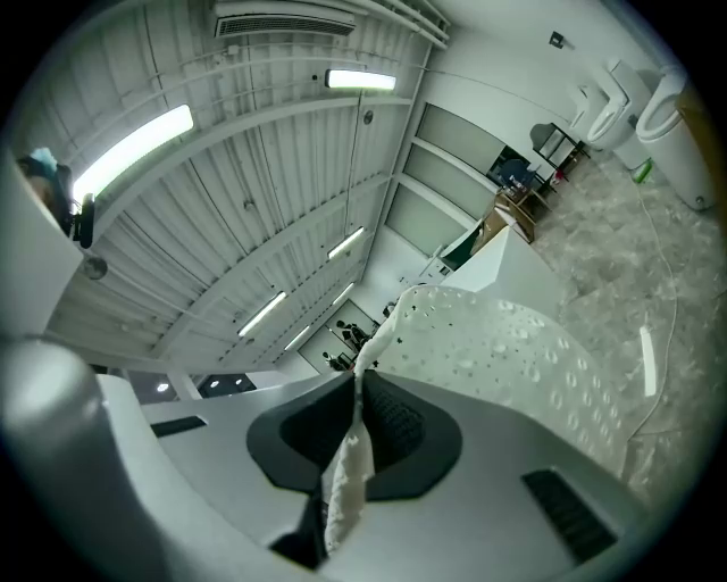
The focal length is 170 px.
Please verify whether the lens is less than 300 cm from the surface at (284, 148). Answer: Yes.
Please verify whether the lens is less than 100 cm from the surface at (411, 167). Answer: No.
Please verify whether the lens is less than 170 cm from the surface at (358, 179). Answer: No.
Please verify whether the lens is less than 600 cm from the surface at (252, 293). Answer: Yes.
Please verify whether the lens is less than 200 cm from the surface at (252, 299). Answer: No.
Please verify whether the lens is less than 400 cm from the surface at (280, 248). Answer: Yes.
